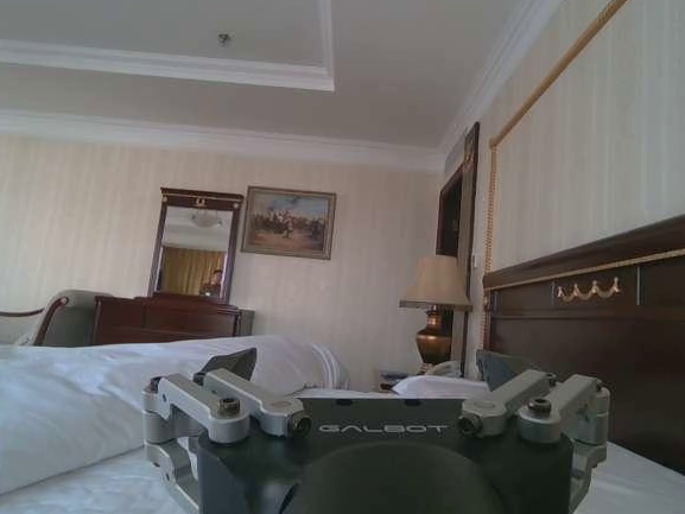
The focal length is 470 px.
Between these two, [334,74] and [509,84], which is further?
[334,74]

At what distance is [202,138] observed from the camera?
426.9cm

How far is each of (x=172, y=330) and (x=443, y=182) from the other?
2.589m

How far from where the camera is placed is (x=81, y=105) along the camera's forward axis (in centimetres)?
396.0

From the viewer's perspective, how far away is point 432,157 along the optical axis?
423.0cm

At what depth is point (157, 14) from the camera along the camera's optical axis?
2.770 m

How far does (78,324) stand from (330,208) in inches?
88.07

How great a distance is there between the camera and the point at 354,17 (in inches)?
97.45

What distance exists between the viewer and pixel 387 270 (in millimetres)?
4105

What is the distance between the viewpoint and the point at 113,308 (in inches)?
142.00

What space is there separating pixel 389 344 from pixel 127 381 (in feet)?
10.245

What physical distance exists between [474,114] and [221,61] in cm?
180.8

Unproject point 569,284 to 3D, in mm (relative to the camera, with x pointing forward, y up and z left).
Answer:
(1481, -88, -727)

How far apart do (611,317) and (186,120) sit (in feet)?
12.501

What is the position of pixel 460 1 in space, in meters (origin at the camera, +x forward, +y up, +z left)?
(2.277, 1.269, -0.584)

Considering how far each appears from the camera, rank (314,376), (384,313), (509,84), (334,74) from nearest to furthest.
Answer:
(314,376)
(509,84)
(334,74)
(384,313)

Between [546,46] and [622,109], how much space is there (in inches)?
31.54

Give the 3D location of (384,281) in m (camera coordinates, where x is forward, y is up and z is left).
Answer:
(4.092, -0.219, -0.367)

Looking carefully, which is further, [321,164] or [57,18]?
[321,164]

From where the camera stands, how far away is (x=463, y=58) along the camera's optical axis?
2.769 m

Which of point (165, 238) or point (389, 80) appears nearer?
point (389, 80)

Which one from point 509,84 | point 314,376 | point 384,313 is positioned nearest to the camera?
point 314,376

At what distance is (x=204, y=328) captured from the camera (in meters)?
3.584
